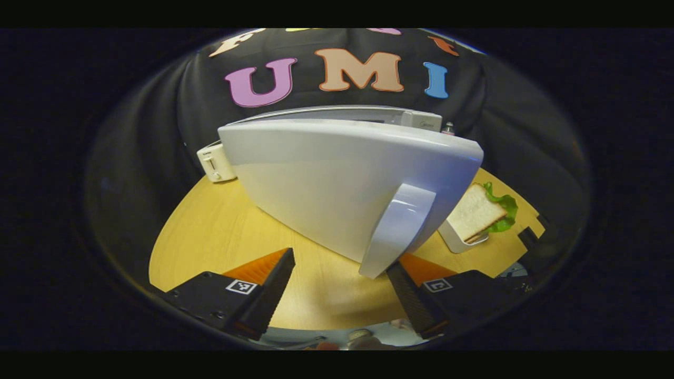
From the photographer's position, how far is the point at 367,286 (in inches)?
8.48

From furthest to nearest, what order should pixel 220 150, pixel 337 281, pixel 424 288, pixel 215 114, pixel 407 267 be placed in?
pixel 215 114 → pixel 220 150 → pixel 337 281 → pixel 407 267 → pixel 424 288

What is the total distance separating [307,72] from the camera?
0.468m

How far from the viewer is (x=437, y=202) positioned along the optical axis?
0.305 ft

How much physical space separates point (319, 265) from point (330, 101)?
617 millimetres

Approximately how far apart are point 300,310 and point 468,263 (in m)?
0.306

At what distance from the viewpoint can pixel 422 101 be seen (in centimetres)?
56.1

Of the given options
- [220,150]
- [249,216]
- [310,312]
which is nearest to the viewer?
[310,312]

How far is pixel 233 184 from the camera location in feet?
1.559

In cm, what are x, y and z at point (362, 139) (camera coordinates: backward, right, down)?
(-9.3, 1.5, -3.5)

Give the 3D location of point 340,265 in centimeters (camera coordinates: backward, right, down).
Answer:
(-24.9, 0.7, 13.5)

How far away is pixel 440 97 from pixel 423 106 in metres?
0.110

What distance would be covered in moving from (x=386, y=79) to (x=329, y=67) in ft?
0.756

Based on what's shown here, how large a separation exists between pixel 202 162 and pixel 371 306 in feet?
2.041

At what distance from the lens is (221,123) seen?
0.539 metres

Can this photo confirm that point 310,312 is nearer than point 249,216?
Yes

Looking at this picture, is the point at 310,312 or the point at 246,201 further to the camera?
the point at 246,201

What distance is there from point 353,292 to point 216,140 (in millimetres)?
795

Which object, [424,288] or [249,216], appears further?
[249,216]

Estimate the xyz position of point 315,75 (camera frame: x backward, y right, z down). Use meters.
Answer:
(-0.479, -0.078, -0.497)

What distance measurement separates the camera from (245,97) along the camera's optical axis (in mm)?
495

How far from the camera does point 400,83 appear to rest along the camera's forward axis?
524mm

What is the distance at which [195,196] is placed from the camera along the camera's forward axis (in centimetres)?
43.2
